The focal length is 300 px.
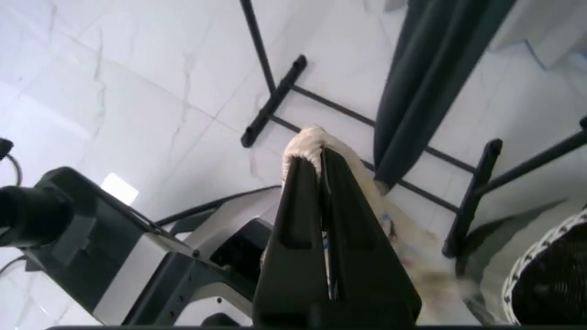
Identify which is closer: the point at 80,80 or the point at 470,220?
the point at 470,220

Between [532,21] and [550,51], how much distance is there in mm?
127

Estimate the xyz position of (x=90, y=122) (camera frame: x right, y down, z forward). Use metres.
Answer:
(-0.764, -0.156, 1.111)

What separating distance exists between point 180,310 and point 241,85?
0.872 m

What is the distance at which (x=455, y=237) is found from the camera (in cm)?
83.5

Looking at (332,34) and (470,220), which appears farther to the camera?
(332,34)

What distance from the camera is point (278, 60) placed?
113.3 centimetres

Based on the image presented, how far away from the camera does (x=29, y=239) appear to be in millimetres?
411

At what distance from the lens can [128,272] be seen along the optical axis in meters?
0.413

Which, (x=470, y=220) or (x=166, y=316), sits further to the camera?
(x=470, y=220)

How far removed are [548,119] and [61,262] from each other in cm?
133.3

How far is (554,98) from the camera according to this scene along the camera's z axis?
3.199ft

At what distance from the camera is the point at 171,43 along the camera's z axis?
1.211 metres

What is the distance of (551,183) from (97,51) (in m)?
1.747

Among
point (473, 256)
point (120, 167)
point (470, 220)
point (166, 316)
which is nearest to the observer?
point (166, 316)

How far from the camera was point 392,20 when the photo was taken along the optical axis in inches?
45.07

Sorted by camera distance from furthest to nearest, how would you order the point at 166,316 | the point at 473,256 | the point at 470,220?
the point at 470,220 → the point at 473,256 → the point at 166,316

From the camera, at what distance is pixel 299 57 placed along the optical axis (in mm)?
1080

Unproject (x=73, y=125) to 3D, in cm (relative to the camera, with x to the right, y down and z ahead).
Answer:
(-82.9, -14.6, 111.3)

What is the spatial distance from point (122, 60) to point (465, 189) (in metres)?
1.364

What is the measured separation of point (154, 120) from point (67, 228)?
71.0 centimetres

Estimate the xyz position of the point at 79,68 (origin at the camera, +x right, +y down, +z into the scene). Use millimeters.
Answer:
(-875, -392, 1205)

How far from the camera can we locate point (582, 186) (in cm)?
89.5
